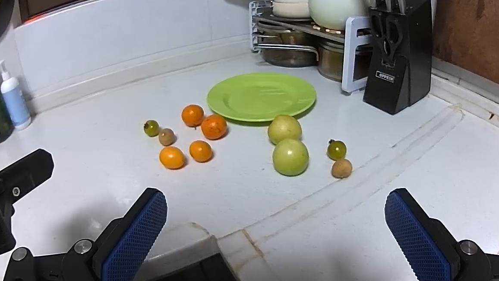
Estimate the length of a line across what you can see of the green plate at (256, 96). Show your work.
Physical size ≈ 21.7 cm
Edge pixels: (206, 97), (315, 97)
Size in the image = 315 - 206 = 109 px
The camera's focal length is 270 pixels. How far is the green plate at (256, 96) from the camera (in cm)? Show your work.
Distance = focal length × physical size / size in the image = 270 × 21.7 / 109 = 53.8 cm
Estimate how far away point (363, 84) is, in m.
0.576
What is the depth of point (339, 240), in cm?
25.8
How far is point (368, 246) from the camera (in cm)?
24.7
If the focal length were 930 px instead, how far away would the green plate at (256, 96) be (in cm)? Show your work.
Distance = focal length × physical size / size in the image = 930 × 21.7 / 109 = 185.1 cm
